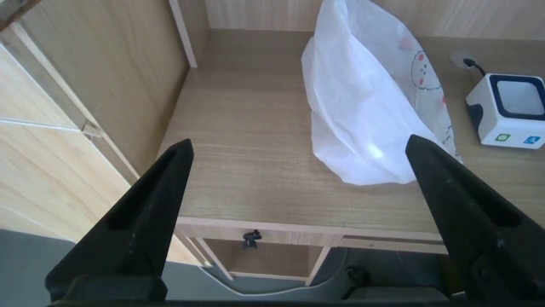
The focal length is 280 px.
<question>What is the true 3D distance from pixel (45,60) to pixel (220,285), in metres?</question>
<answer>Approximately 0.884 m.</answer>
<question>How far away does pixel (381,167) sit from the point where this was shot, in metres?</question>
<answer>0.391 m, roughly.</answer>
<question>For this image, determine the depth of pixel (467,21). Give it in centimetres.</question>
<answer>59.3 cm.</answer>
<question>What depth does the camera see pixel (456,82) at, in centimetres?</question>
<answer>That's 54.7 cm.</answer>
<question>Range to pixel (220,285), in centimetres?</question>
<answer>It's roughly 97.6 cm from the lens.</answer>
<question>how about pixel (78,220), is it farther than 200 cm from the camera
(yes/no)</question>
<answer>No</answer>
